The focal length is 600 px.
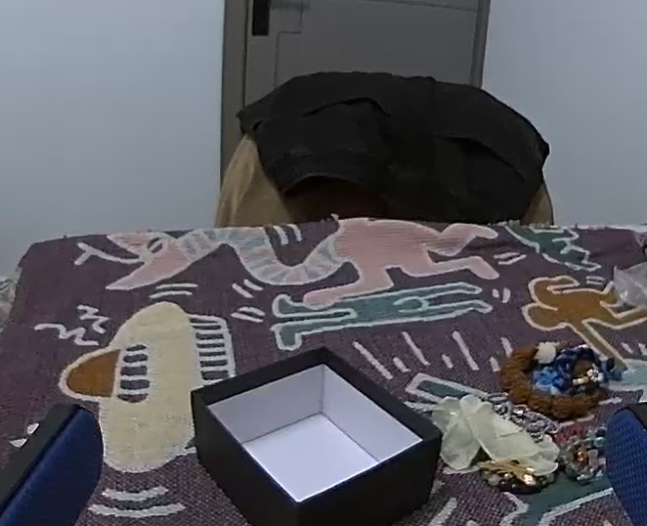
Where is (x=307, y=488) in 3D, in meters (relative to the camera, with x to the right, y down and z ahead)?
(-0.011, 0.143, 0.364)

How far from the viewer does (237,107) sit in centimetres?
184.2

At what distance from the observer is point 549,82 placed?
161.0 centimetres

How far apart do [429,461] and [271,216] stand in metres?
0.576

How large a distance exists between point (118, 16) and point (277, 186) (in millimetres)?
1143

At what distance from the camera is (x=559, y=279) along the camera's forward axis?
2.195 feet

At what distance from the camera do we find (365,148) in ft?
2.897

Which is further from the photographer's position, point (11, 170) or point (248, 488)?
point (11, 170)

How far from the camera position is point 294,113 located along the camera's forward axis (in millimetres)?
894

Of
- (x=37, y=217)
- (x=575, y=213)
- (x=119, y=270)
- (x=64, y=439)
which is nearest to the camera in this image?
(x=64, y=439)

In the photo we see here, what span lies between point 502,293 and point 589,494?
0.297 m

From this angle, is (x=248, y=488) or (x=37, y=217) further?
(x=37, y=217)

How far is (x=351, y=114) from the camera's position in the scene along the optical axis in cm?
89.4

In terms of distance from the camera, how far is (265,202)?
863 millimetres

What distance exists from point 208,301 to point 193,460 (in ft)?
0.736

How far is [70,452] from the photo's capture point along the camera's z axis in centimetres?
9.8

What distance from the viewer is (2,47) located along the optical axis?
156.1 centimetres

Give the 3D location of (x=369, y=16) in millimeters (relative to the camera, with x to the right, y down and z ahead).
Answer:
(145, -793, 1822)

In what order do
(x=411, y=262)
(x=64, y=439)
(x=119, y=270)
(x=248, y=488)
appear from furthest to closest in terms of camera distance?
(x=411, y=262) > (x=119, y=270) > (x=248, y=488) > (x=64, y=439)

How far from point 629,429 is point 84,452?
10.2cm

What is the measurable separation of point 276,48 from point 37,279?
1.405 m

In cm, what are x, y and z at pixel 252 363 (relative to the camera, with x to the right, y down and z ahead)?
(-5.9, 8.3, 49.3)

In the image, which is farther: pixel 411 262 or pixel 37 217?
pixel 37 217
